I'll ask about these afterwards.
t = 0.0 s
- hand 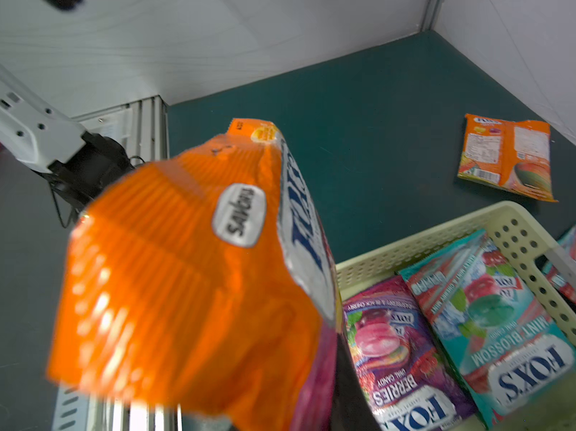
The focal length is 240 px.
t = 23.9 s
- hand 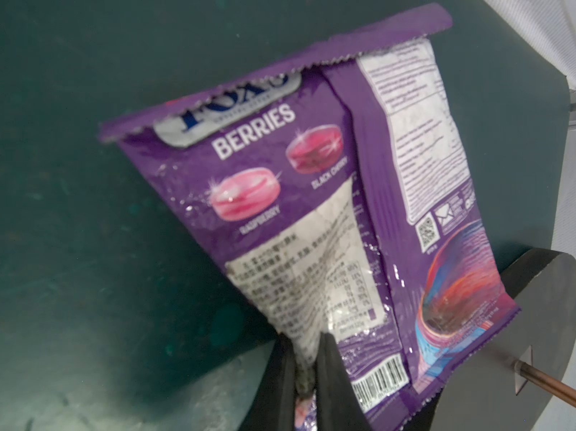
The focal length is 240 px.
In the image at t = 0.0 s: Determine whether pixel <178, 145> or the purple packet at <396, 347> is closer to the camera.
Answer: purple packet at <396, 347>
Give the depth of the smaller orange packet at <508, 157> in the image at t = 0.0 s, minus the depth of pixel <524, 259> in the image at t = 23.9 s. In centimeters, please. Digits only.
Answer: 20.1
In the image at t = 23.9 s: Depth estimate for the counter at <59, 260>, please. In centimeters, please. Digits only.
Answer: 7.3
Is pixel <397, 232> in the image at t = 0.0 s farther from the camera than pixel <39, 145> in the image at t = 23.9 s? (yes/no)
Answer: Yes.
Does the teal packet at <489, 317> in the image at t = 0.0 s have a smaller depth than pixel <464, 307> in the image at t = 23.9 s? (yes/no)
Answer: No.
